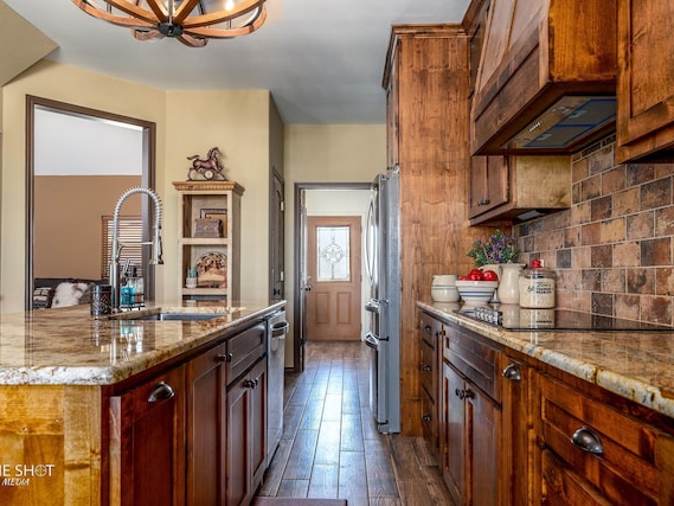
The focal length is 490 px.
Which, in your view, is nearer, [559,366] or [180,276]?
[559,366]

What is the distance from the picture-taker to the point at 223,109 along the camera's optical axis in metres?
4.49

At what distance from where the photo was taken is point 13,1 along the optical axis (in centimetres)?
301

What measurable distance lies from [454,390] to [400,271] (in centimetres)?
121

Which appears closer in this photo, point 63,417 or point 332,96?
point 63,417

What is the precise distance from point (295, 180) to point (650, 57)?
14.2 ft

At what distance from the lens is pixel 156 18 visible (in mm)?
2321

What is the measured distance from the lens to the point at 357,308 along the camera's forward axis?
7754mm

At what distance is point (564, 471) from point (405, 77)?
275 cm

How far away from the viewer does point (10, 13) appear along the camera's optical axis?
3.11 meters

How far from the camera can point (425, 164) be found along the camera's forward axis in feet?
10.7

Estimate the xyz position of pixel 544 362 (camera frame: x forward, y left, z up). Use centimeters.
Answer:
(117, -50, -26)

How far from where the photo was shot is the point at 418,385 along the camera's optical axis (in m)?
3.22

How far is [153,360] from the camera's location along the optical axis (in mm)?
1062

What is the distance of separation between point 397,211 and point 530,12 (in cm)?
171

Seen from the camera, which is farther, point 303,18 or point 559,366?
point 303,18

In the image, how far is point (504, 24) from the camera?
1999 mm

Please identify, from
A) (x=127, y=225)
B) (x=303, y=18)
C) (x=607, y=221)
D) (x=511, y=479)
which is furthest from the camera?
(x=127, y=225)

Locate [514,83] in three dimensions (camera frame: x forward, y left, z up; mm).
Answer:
(1738, -635, 605)

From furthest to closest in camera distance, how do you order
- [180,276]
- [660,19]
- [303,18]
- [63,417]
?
[180,276] > [303,18] > [660,19] > [63,417]

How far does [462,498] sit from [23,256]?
11.6ft

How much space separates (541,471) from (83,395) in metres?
1.08

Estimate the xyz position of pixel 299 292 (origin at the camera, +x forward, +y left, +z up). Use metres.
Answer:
(5.28, 0.41, -0.42)
